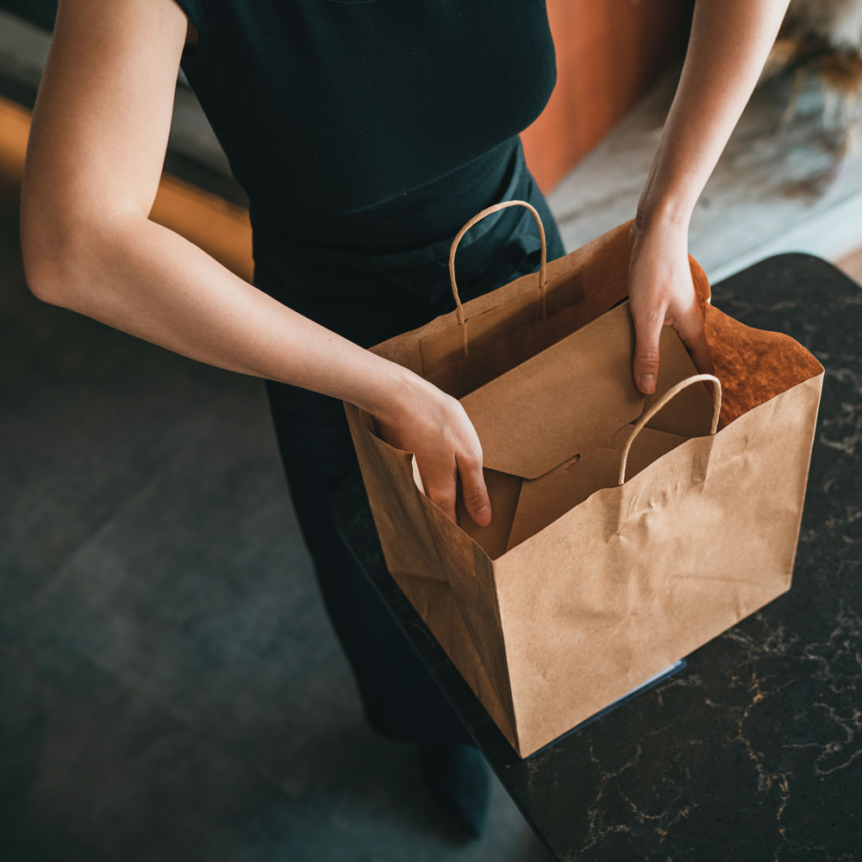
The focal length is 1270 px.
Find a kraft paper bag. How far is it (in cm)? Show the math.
Location: (595, 490)
Opposite edges: (496, 722), (690, 261)
Apparent size = √((690 - 496)² + (722 - 261)²) = 500 px
Actual size ≈ 43.0 cm
Depth = focal length × actual size / apparent size = 1270 × 43.0 / 500 = 109.2 cm
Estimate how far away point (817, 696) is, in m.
1.105
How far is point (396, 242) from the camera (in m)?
1.244
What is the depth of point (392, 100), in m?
1.122
